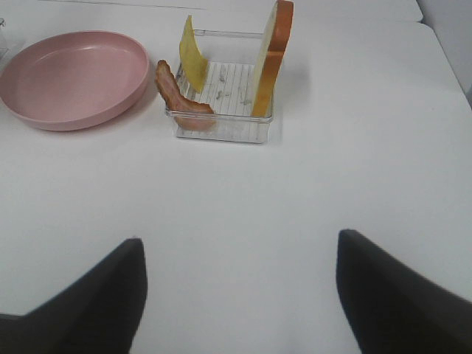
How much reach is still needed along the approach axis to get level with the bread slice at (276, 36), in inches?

13.1 inches

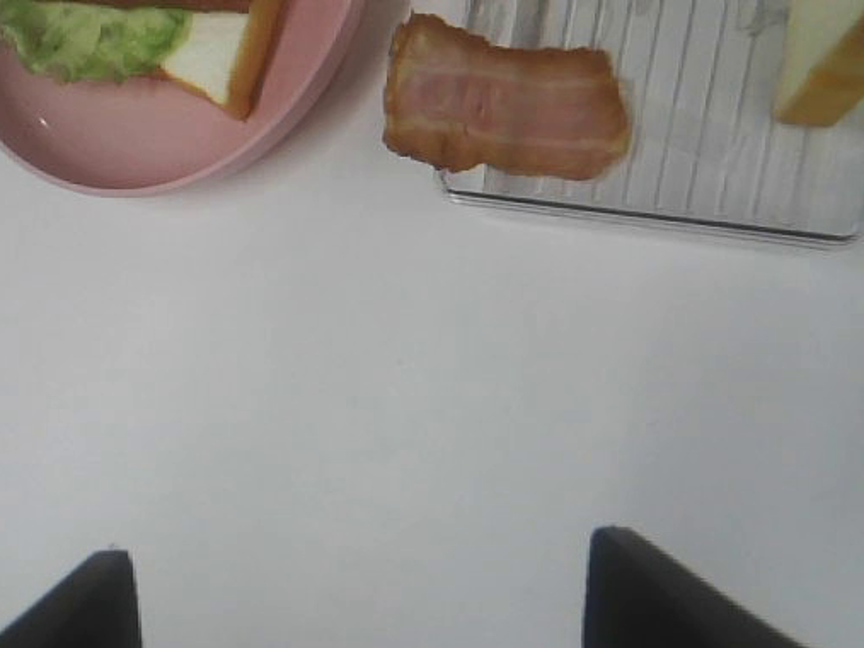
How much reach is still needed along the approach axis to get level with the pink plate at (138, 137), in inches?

11.2 inches

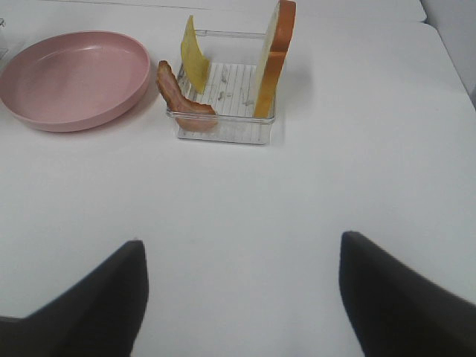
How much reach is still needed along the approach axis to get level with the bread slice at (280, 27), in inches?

13.2 inches

